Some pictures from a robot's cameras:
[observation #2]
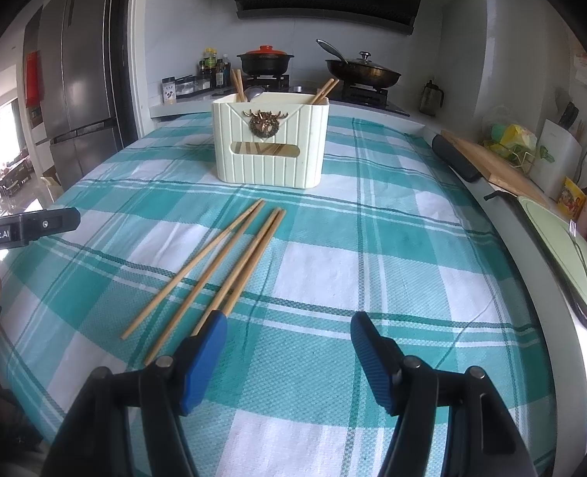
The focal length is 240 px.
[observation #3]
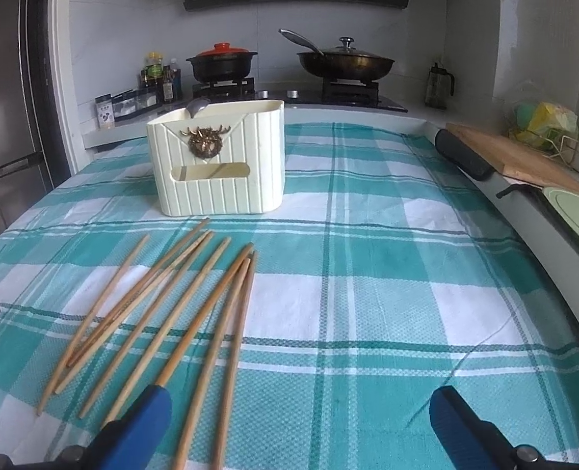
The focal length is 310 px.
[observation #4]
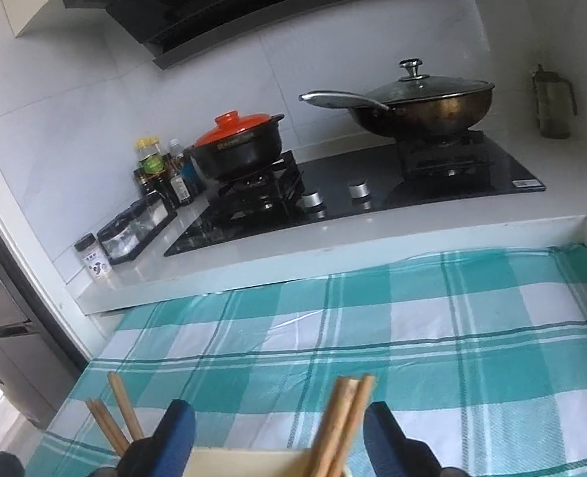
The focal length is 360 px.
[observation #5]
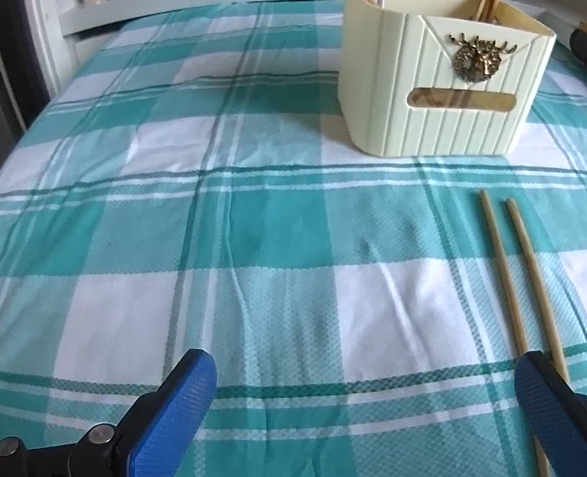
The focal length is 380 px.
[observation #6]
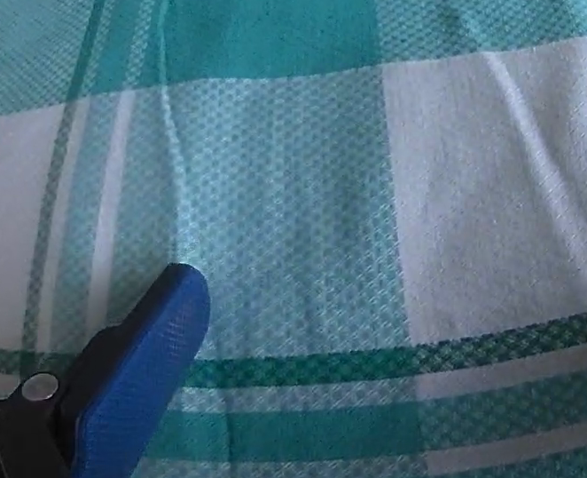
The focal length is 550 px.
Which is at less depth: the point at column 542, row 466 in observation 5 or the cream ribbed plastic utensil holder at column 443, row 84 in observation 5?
The point at column 542, row 466 in observation 5
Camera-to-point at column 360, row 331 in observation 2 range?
Approximately 101 millimetres
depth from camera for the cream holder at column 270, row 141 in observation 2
Approximately 296 millimetres
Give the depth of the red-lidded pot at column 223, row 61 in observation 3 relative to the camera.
Approximately 915 millimetres
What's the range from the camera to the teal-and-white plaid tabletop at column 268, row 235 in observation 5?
Approximately 250 millimetres
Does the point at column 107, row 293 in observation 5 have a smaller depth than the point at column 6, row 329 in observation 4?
Yes
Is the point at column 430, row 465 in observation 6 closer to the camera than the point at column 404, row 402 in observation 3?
Yes
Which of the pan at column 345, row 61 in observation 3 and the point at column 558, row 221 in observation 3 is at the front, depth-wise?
The point at column 558, row 221 in observation 3
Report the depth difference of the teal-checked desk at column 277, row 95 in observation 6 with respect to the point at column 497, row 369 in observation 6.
Approximately 36 millimetres
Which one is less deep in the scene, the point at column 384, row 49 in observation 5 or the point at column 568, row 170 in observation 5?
The point at column 384, row 49 in observation 5
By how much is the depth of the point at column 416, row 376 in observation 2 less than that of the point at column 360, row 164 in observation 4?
772 millimetres
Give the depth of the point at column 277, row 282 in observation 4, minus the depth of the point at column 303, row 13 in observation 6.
423 millimetres
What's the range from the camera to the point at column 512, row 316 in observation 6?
Approximately 109 millimetres
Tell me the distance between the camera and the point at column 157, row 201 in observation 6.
Approximately 137 millimetres
